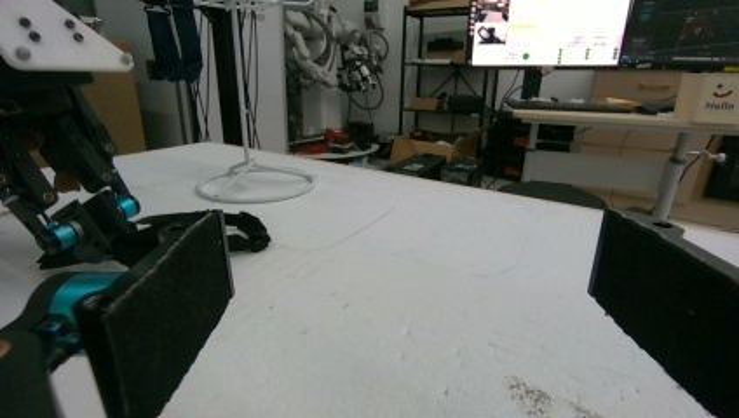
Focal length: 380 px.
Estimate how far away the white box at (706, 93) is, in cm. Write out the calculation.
Physical size ≈ 14.5 cm
Endpoints: (706, 74), (706, 122)
Apparent size = 122 − 74 = 48 px
Distance from the camera = focal length × physical size ÷ apparent size = 380 × 14.5 ÷ 48 = 114.8 cm
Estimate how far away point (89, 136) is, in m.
0.24
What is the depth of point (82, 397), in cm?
16.2
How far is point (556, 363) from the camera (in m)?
0.19
